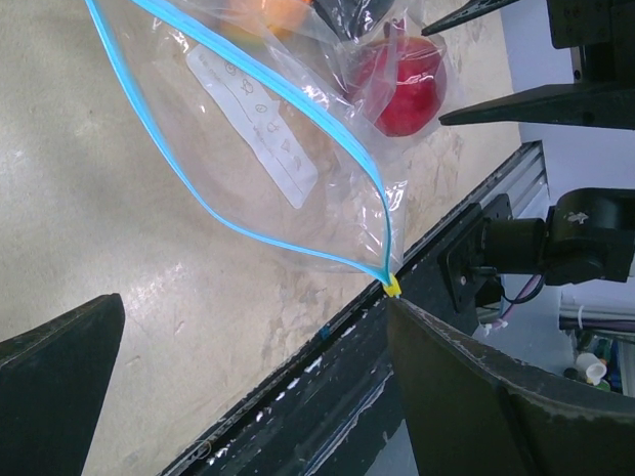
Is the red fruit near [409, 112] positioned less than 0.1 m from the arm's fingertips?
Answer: no
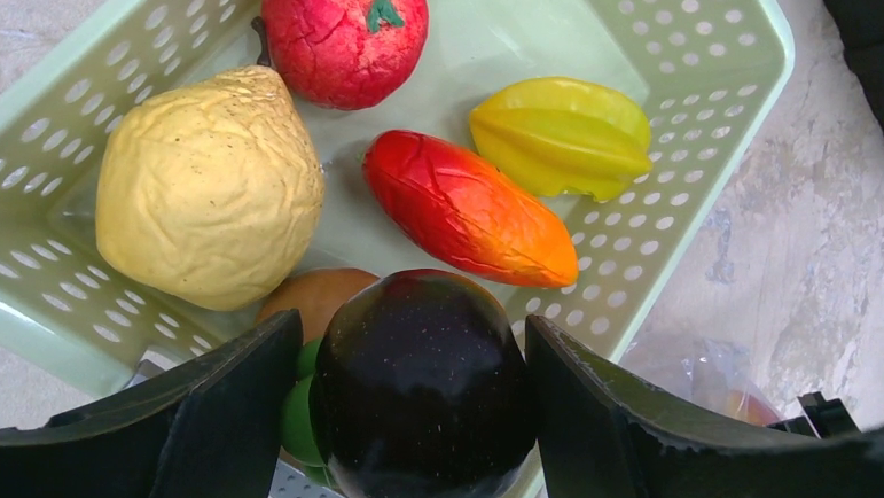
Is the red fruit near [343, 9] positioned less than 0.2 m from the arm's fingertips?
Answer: yes
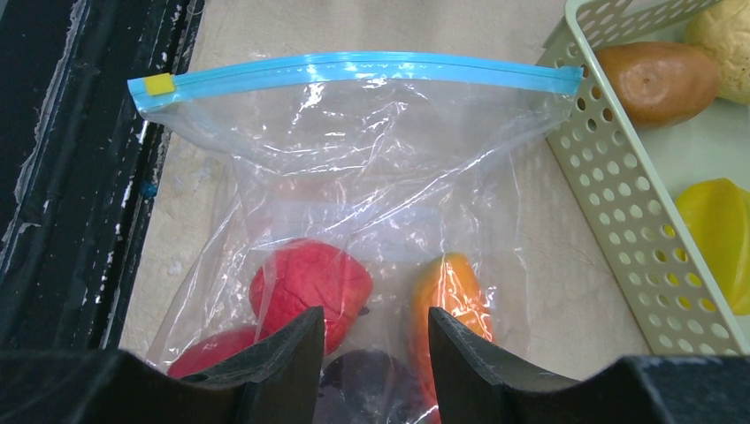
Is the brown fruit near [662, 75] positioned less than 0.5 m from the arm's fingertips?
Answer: yes
